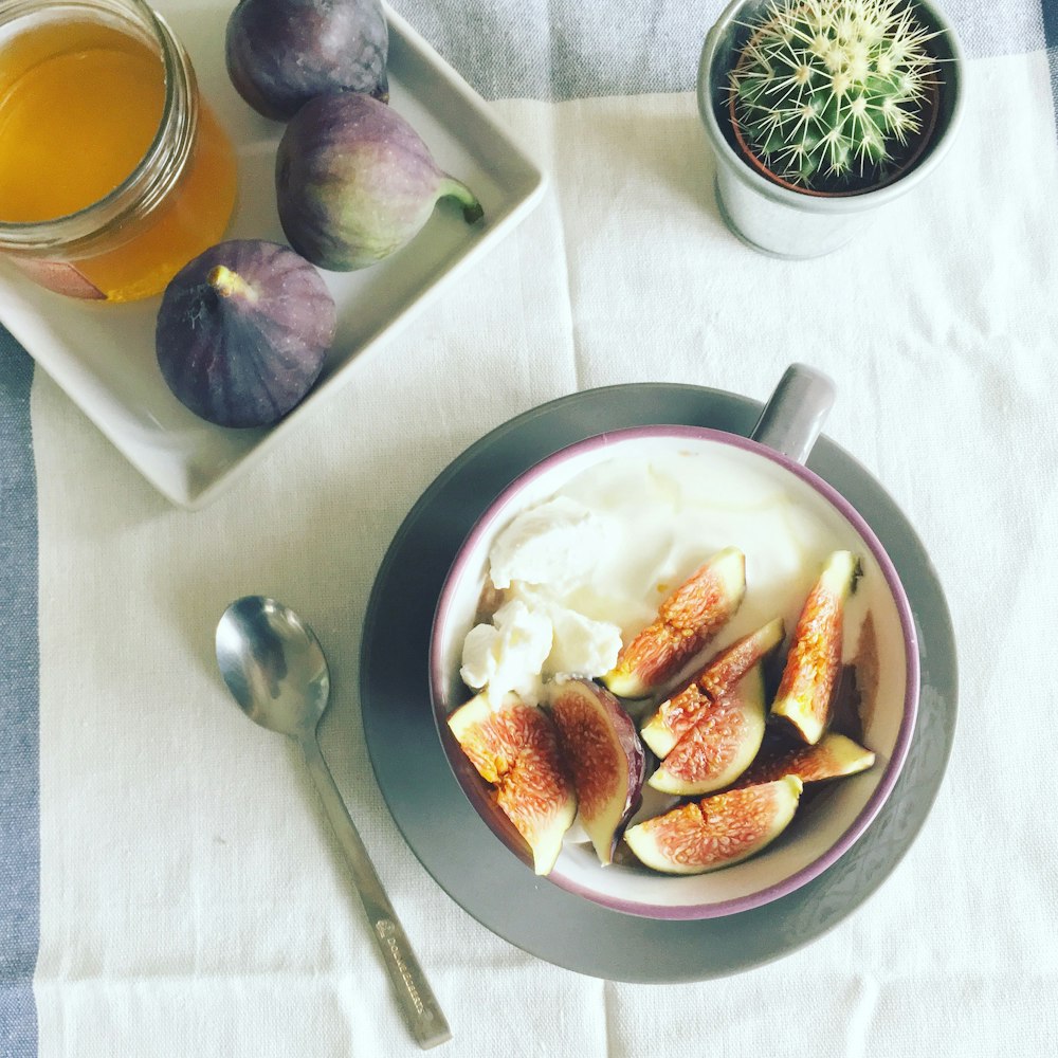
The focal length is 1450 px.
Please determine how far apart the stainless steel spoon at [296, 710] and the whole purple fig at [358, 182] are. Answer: 148 millimetres
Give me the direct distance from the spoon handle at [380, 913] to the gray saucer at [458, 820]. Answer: 39 millimetres
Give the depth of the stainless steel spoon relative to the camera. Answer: 415 millimetres
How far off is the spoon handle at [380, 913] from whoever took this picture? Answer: 412 millimetres
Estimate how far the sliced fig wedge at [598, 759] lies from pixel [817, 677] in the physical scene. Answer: 60 millimetres
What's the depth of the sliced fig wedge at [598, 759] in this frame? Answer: 371 millimetres
